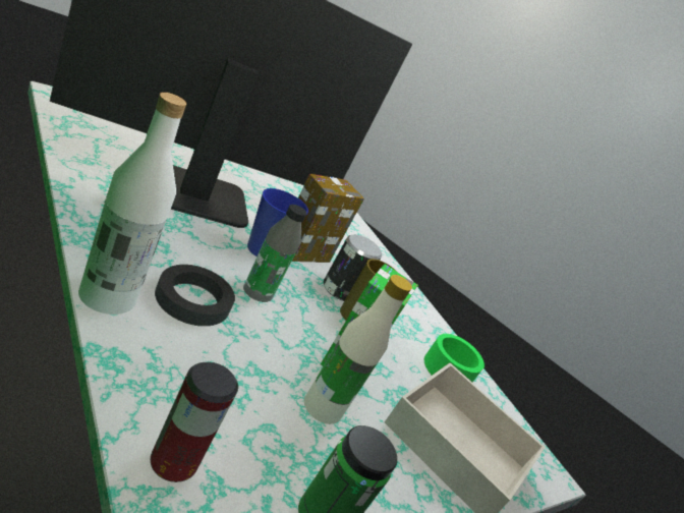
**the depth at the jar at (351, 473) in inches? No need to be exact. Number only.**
22

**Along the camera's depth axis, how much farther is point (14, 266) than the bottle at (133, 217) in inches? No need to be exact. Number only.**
50

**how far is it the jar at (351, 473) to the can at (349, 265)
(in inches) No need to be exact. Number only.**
19

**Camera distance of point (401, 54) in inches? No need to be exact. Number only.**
41

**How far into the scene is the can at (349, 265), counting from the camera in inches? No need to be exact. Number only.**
40

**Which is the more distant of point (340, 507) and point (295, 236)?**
point (295, 236)

